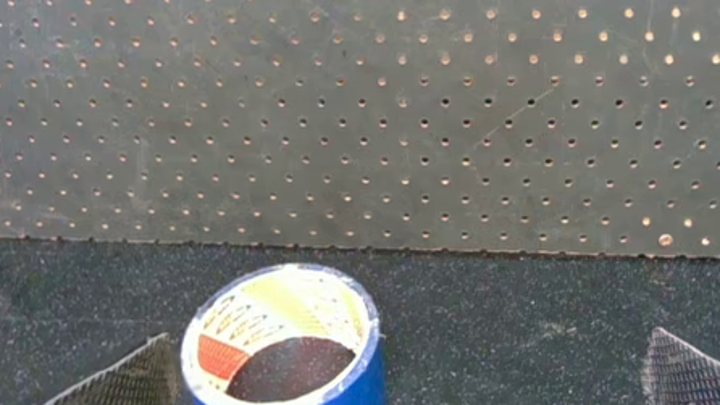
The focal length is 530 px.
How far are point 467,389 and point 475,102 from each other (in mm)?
161

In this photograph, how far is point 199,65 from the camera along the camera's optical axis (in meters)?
0.336

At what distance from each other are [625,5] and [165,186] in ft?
1.028

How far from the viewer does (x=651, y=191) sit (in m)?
0.310

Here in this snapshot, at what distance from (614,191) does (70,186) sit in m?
0.371

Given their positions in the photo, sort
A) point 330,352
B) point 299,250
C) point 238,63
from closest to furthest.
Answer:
point 330,352 → point 238,63 → point 299,250

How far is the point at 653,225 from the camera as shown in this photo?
1.046 feet

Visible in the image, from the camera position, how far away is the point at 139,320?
0.336 m

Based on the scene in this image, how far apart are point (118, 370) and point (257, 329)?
0.684ft

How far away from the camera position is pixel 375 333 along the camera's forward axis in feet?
0.801

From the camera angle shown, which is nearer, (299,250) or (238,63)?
(238,63)

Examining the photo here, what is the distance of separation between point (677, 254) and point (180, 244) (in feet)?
1.119

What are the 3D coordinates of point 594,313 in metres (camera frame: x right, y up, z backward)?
(0.136, -0.065, -0.297)

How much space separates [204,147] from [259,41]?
0.273ft

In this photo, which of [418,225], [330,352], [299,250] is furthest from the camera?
[299,250]

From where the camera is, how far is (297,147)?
34.6 cm

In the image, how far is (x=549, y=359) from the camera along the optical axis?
277mm

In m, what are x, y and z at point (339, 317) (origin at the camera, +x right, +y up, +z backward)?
(-0.010, -0.060, -0.282)

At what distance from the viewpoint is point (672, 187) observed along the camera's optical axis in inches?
12.07

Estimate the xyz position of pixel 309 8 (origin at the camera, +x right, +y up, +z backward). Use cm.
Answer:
(-2.9, 11.3, -30.7)

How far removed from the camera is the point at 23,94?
0.370 metres

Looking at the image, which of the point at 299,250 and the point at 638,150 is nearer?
the point at 638,150

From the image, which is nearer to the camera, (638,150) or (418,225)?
(638,150)
